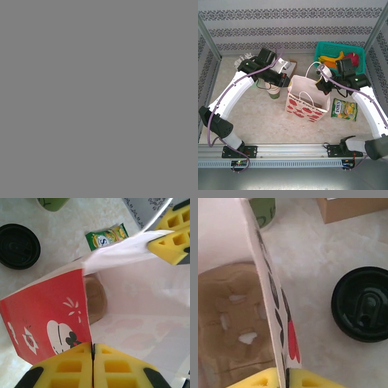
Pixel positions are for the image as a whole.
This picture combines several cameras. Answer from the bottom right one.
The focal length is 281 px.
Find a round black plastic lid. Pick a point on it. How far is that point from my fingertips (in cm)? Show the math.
Where the fingertips would meet: pixel (286, 383), depth ≈ 9.3 cm
Round black plastic lid: pixel (370, 303), depth ≈ 34.1 cm
Forward = object depth - fingertip depth = 34.1 - 9.3 = 24.8 cm
Right of the fingertips ≈ 10.4 cm
Down from the fingertips ≈ -0.4 cm
Total distance = sqrt(forward^2 + right^2 + down^2) = sqrt(24.8^2 + 10.4^2 + (-0.4)^2) = 26.9 cm
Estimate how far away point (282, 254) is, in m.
0.404
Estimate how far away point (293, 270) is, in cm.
39.3
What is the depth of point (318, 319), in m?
0.365
